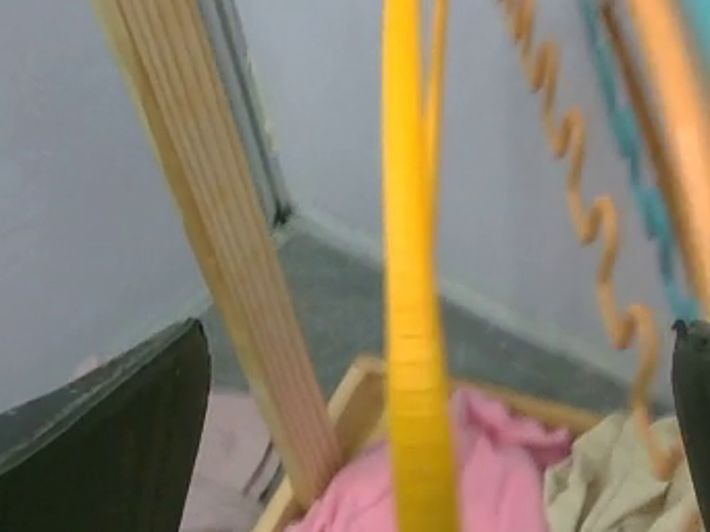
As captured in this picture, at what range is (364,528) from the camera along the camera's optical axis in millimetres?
585

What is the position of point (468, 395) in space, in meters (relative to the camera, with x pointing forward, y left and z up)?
(0.645, -0.091, -0.104)

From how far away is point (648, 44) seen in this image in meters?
0.208

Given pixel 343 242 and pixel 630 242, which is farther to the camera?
pixel 343 242

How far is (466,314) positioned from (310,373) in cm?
26.3

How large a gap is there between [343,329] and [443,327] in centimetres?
9.8

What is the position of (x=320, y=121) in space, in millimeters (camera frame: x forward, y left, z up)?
(829, 33, 146)

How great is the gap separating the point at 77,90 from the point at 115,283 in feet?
0.683

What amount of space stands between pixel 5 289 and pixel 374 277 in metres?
0.347

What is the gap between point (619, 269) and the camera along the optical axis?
63.6cm

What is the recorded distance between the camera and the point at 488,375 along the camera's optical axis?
72.9 centimetres

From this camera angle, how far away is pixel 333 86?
77.6 cm

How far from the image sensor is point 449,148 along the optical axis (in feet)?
2.291

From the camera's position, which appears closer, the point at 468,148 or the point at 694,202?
the point at 694,202

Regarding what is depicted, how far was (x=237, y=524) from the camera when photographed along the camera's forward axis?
0.642 meters

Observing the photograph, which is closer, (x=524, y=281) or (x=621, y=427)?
(x=621, y=427)

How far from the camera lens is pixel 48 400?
11.0 cm

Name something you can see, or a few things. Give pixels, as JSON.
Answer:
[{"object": "yellow hanger", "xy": [412, 273]}]
